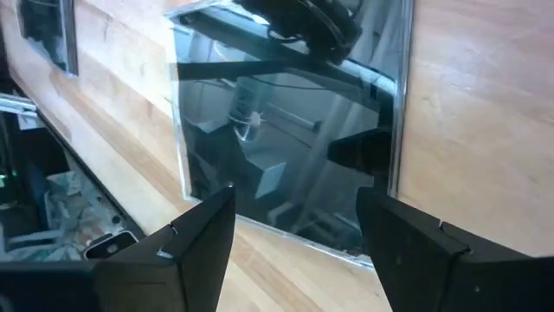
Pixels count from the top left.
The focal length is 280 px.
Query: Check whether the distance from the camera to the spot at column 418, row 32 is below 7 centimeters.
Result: No
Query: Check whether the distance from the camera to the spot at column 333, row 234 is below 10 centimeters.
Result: No
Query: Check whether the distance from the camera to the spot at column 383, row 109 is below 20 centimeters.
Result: Yes
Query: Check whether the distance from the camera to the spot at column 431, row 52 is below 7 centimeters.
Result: No
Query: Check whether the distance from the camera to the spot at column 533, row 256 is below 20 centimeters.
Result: Yes
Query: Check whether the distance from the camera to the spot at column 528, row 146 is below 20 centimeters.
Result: Yes
